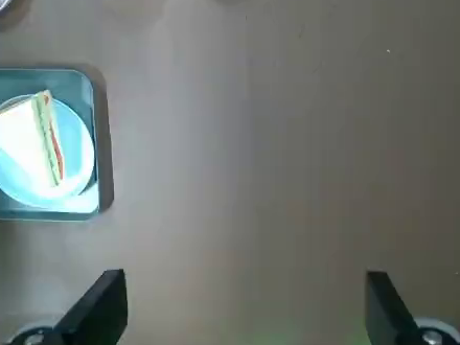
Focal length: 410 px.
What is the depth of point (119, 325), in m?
0.14
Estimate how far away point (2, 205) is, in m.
0.68
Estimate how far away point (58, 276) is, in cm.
70.5
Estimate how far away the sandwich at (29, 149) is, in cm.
62.9
